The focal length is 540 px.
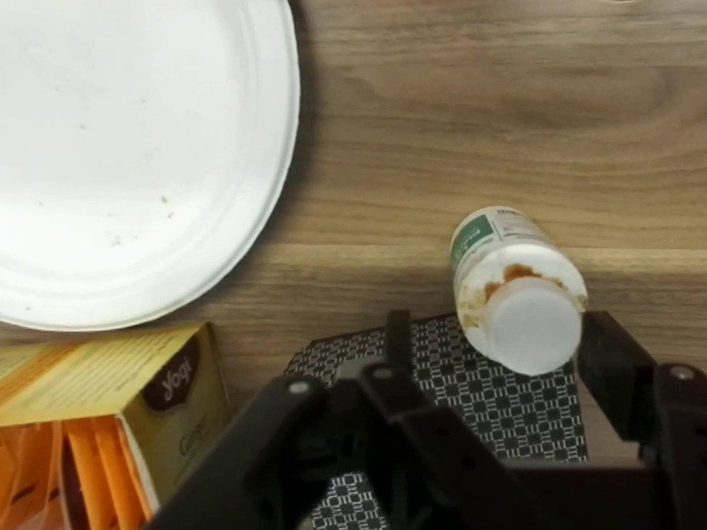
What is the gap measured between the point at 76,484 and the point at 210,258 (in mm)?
100

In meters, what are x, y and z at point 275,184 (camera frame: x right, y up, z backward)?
(-0.032, 0.033, -0.227)

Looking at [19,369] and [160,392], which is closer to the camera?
[160,392]

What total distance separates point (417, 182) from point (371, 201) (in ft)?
0.074

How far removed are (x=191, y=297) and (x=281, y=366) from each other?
0.186ft

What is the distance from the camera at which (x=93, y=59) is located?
0.796ft

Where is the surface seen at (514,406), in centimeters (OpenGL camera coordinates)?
(6.0, -5.2, -19.5)

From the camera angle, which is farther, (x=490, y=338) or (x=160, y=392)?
(x=160, y=392)

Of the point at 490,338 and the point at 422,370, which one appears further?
the point at 422,370

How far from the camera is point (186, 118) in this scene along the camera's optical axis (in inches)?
9.58

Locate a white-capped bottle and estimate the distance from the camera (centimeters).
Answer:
[515,295], 15.1 centimeters

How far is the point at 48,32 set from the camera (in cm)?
24.2

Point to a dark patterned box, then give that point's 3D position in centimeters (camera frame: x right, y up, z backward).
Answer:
(509, 412), at (5.8, -5.5, -19.6)

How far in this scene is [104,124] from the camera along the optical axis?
9.82 inches

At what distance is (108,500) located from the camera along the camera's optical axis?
0.689 feet

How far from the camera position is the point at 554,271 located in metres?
0.162

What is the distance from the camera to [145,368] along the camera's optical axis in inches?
8.81

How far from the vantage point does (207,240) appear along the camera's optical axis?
0.241m

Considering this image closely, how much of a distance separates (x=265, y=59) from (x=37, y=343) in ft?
0.593
